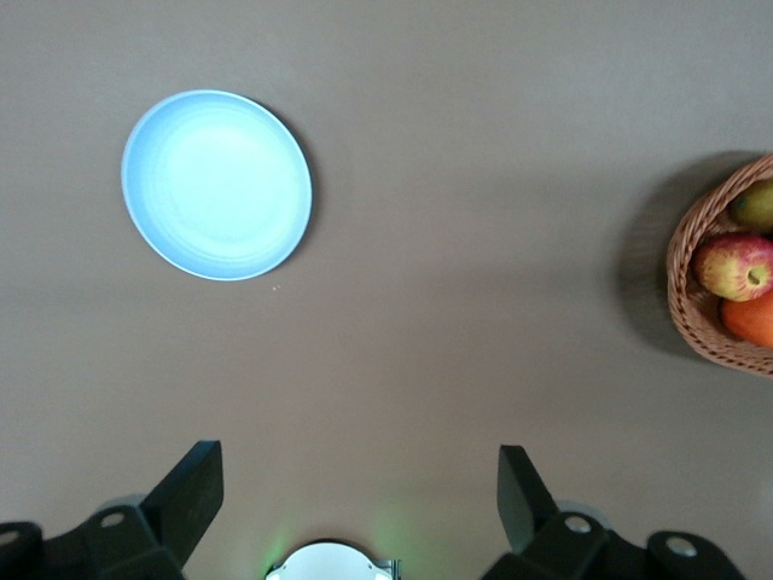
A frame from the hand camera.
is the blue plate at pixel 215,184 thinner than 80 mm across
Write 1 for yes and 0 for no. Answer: 0
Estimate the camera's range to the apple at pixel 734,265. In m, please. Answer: 0.472 m.
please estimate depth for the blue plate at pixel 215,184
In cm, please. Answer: 51.0 cm.
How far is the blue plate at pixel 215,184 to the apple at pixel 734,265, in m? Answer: 0.550 m.
